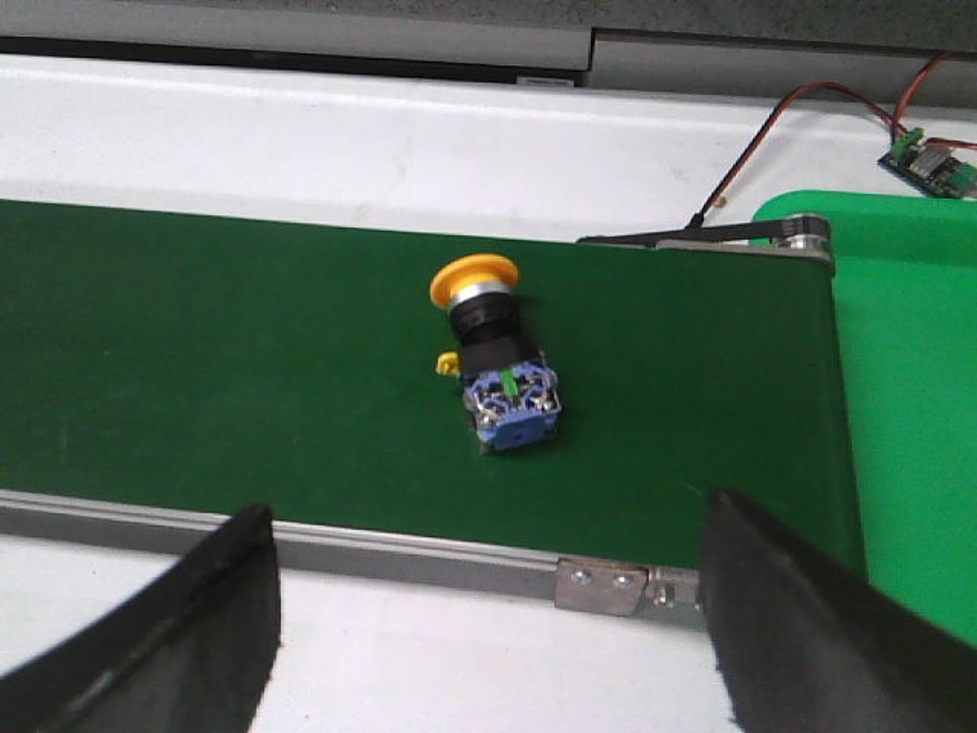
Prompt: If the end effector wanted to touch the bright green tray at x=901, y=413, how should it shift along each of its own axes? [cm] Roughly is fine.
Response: Right: 20 centimeters, then down: 9 centimeters, then forward: 24 centimeters

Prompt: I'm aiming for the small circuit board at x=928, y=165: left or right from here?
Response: Right

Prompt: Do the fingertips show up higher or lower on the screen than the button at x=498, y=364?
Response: Lower

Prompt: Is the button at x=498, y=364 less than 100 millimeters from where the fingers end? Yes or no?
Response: No

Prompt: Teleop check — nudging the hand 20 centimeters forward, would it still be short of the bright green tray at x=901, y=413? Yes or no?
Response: Yes

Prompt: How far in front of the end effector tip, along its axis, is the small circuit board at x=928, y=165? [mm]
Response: 356 millimeters

